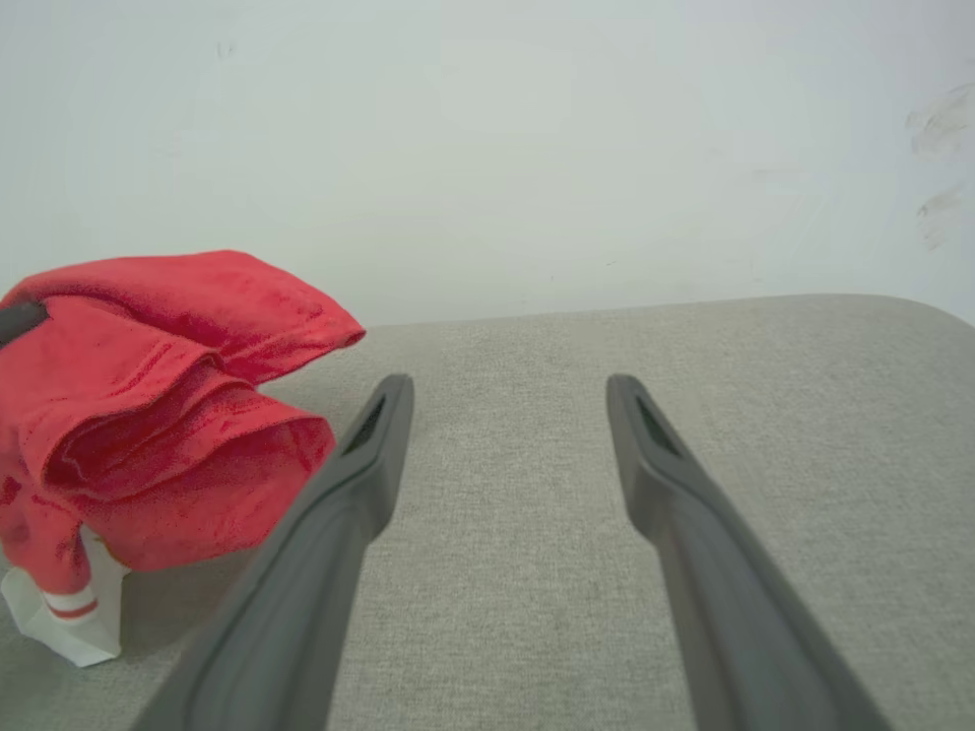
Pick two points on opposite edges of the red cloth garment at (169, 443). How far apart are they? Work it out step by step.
Real span ≈ 13.5 cm
Opposite edges: (120, 258), (200, 560)
Span in pixels = √((200 - 120)² + (560 - 258)²) = 312 px
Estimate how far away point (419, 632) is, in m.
0.203
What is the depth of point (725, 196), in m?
0.536
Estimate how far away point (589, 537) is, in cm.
23.2
